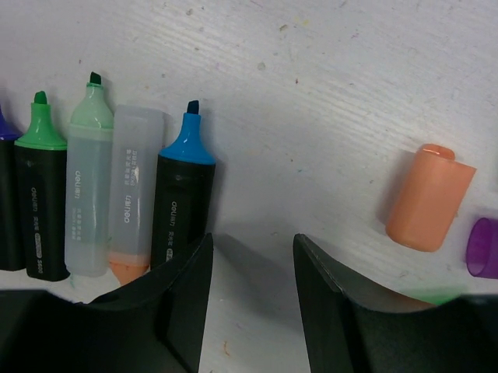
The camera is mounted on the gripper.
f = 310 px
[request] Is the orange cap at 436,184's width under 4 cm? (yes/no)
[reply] yes
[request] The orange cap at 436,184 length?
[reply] 4.6 cm
